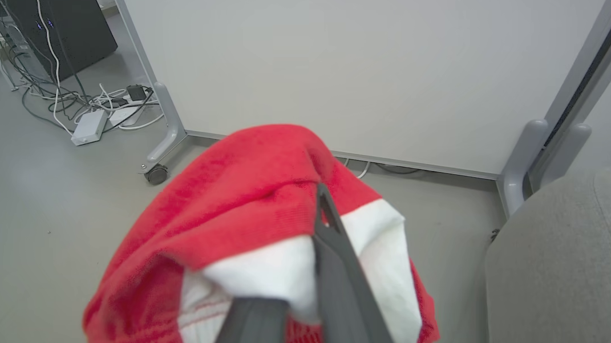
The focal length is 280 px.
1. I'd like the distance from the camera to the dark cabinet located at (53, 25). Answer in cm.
Approx. 143.4 centimeters.
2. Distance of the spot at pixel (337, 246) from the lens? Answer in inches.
Approx. 2.8 inches.
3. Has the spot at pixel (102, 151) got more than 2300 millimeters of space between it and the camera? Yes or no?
No.
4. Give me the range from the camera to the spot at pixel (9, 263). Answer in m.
Approx. 0.672 meters.
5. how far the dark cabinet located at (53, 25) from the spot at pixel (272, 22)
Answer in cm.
Approx. 159.8 centimeters.
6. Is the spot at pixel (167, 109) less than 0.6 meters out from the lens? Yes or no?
No.
